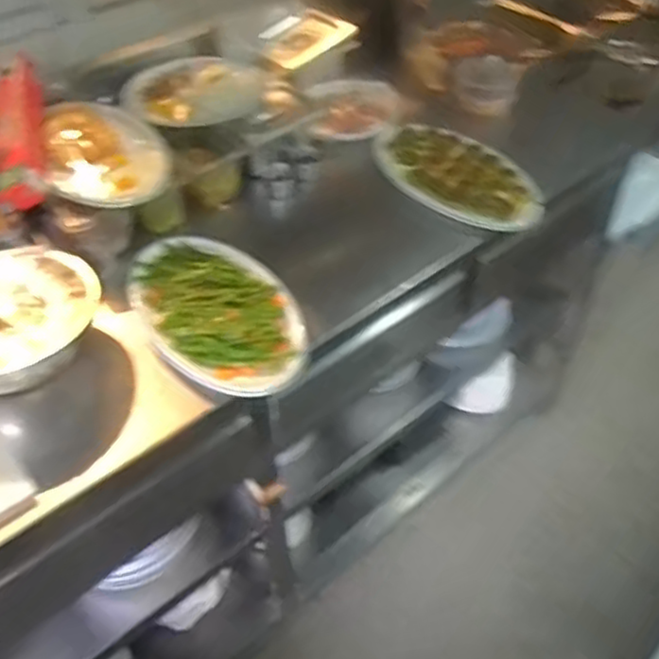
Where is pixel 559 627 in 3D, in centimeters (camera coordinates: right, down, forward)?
(53.8, 69.3, 172.7)

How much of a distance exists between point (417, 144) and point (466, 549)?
3.443ft

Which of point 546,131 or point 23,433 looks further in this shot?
point 546,131

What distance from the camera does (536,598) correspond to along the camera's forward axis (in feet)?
5.76

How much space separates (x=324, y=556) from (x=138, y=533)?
707 millimetres

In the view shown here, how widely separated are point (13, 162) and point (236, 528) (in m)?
0.70

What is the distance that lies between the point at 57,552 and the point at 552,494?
1.33 meters

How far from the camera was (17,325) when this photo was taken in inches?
36.00

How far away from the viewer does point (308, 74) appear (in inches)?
53.60

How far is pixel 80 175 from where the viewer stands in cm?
104.5

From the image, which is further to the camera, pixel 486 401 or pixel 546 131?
pixel 486 401

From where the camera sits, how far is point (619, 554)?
1.79 m

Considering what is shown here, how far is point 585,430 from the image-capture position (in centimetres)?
188.9

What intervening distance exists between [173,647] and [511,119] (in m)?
1.20

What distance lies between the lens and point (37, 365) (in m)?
0.86

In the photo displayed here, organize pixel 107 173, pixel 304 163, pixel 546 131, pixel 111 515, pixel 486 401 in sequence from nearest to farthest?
pixel 111 515 < pixel 107 173 < pixel 304 163 < pixel 546 131 < pixel 486 401

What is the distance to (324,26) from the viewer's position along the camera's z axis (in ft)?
4.42

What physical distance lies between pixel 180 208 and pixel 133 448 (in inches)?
15.65

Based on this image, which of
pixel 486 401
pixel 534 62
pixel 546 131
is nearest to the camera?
pixel 546 131

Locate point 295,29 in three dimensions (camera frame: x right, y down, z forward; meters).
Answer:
(-0.069, -0.603, 1.374)

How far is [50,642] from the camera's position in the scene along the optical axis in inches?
45.83

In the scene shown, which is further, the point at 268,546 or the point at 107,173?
the point at 268,546

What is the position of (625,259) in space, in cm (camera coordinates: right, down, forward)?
(86.3, -20.8, 206.1)
